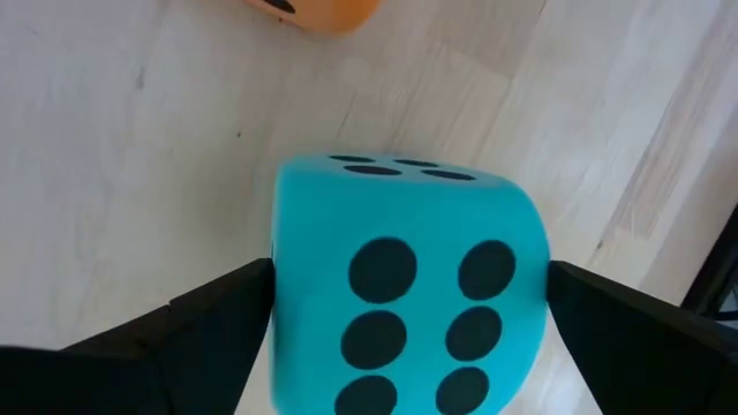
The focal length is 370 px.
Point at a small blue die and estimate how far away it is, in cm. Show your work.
Position in the image: (411, 247)
Opposite edges: (277, 285), (544, 285)
Apparent size = 544 - 277 = 267 px
Real size ≈ 7.5 cm
Depth = focal length · real size / apparent size = 370 · 7.5 / 267 = 10.4 cm
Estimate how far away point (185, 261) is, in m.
0.168
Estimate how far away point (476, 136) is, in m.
0.199
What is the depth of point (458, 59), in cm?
18.6
